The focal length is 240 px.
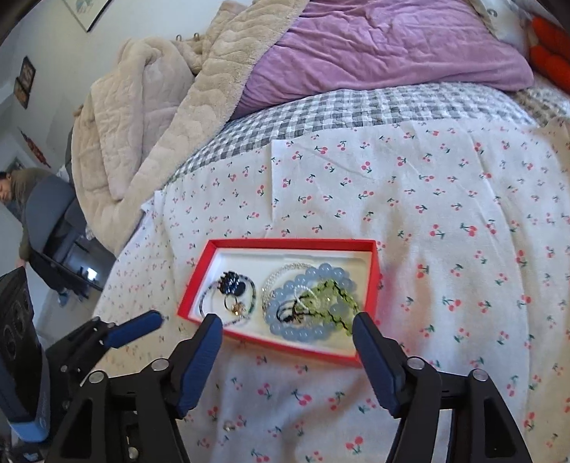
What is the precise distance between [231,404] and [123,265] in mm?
444

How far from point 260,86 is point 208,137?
0.174 metres

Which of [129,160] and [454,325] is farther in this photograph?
[129,160]

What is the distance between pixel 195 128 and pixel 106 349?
54.4 cm

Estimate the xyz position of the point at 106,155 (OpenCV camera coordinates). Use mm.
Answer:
(-568, -260, 578)

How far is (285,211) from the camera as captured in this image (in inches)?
12.23

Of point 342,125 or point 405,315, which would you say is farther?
point 342,125

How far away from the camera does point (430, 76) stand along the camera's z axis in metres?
0.347

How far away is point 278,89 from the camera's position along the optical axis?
486 millimetres

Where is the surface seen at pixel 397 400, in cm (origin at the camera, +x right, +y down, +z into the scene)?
(3.6, 5.2, 5.5)

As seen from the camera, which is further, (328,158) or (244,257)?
(328,158)

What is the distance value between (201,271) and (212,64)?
578 millimetres

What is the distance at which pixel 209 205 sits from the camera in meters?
0.390

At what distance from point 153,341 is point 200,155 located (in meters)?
0.392

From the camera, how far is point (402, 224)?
0.216 metres

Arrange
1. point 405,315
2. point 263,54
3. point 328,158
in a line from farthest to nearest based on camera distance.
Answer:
point 263,54 > point 328,158 > point 405,315

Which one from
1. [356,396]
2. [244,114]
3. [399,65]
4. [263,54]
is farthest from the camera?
[244,114]

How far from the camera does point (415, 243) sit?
200mm

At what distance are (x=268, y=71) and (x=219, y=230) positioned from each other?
1.333 ft

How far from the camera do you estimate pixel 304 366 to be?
182 millimetres

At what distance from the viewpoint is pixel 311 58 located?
0.439 metres

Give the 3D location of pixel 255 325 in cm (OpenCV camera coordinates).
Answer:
(-2.6, 8.1, 19.4)

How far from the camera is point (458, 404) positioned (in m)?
0.050
